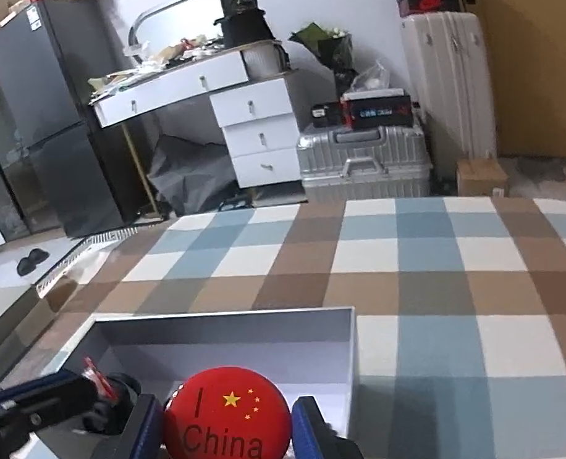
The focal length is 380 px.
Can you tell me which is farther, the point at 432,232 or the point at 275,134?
the point at 275,134

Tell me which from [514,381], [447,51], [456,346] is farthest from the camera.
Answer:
[447,51]

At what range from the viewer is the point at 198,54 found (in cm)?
156.2

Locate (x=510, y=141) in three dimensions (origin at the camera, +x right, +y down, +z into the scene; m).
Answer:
(1.249, -0.540, 1.797)

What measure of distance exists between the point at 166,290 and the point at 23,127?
2.029 m

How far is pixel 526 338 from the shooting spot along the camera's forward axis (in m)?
0.233

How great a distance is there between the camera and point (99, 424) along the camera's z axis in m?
0.181

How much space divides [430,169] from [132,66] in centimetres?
173.9

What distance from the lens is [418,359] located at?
241 mm

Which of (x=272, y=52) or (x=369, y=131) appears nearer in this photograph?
(x=369, y=131)

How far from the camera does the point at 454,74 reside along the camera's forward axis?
4.237ft

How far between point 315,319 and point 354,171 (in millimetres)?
1212

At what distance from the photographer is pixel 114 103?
5.527 feet

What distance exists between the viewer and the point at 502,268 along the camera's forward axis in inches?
12.34

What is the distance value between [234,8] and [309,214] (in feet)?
4.396

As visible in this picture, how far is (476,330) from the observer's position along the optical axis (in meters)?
0.252

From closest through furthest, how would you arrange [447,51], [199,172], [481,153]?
1. [447,51]
2. [481,153]
3. [199,172]

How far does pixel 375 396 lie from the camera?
22.0 centimetres

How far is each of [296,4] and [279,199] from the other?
1.033 metres

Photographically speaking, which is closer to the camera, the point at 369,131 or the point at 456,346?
the point at 456,346

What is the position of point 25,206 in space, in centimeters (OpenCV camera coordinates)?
(-173.2, -24.1, 217.8)

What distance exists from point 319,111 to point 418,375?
1343mm

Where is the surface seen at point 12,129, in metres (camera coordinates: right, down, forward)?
(-1.629, -0.728, 1.897)
